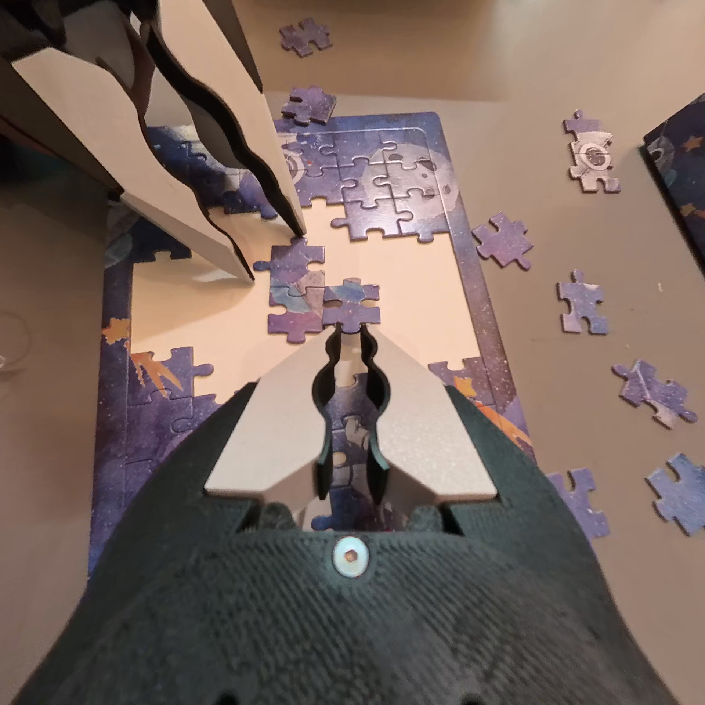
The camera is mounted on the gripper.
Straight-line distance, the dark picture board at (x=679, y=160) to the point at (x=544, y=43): 14.1 cm.
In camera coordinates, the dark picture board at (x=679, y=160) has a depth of 19.6 cm.
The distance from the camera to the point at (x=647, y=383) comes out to 16.8 cm.
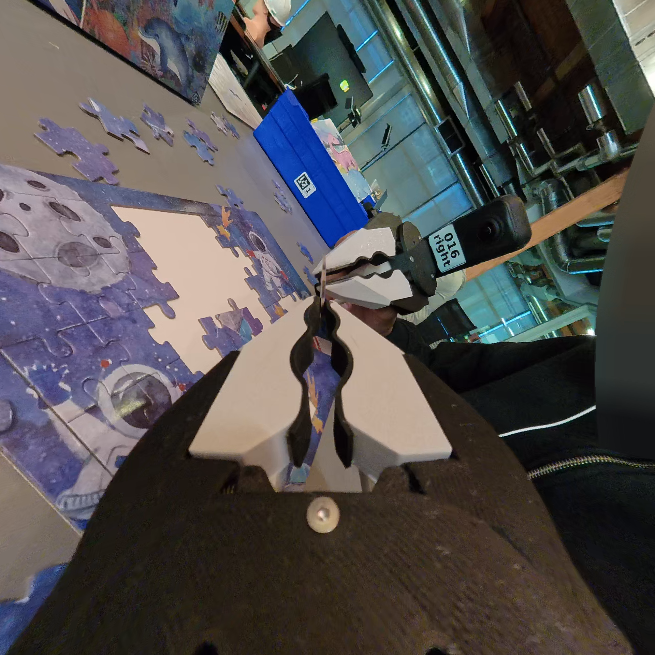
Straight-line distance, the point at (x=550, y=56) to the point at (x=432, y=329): 324.3 cm.
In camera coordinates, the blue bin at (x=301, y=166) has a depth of 55.0 cm.
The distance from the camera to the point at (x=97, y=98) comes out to 19.4 cm.
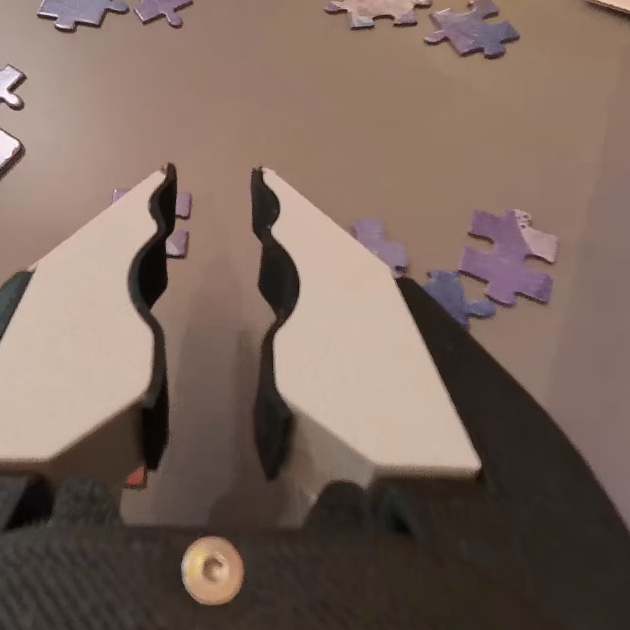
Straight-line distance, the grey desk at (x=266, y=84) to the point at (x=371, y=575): 19.8 cm.
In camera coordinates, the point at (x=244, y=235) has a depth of 18.9 cm.
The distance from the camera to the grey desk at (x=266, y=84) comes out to 20.8 cm.
